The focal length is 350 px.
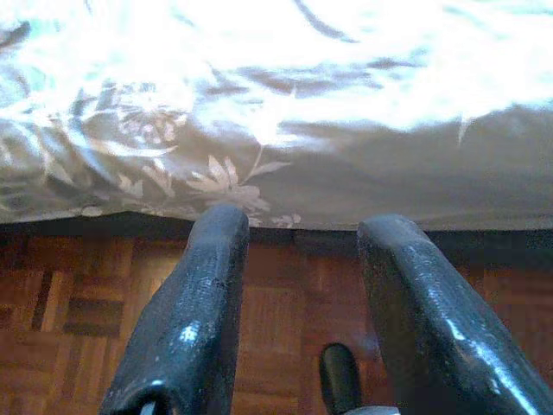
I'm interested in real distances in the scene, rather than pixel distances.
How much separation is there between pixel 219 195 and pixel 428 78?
24.1cm

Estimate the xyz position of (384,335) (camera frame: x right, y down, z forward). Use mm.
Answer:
(26, 32, 84)

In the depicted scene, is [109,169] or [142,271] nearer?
[109,169]

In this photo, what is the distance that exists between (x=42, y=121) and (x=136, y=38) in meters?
0.141

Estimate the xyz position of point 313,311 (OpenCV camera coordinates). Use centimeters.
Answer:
(7.5, 21.7, 71.6)

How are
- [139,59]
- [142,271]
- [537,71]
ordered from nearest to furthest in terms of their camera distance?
[537,71], [139,59], [142,271]

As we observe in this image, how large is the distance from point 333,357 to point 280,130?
0.507 m

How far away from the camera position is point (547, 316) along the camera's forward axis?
0.661 metres

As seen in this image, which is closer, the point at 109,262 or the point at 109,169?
the point at 109,169

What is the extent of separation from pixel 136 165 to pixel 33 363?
0.690m

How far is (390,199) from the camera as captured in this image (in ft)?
1.245

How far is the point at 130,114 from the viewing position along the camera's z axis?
372 mm

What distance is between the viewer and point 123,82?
0.378 metres

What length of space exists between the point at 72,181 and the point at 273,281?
0.451m

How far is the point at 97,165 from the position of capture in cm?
39.0

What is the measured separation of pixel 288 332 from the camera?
0.714 metres

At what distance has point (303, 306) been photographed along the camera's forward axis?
0.721m

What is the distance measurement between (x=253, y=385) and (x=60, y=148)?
1.845ft

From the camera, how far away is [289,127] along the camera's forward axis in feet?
1.125

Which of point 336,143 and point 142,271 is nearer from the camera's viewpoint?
point 336,143

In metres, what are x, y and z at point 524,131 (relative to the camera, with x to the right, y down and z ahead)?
(0.223, -0.067, 0.310)

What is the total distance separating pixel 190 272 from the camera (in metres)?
0.066

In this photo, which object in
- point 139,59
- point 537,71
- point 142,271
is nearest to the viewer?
point 537,71
